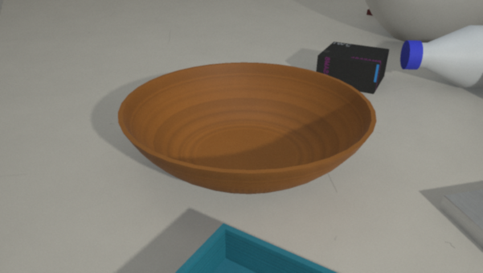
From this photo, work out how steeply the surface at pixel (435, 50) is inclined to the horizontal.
57°

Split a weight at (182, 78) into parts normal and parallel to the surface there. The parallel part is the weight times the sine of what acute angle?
64°

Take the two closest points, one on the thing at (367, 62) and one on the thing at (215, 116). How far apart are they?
0.082 metres

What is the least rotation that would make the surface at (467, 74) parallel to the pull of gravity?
19°

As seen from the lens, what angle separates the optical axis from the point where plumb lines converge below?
61°

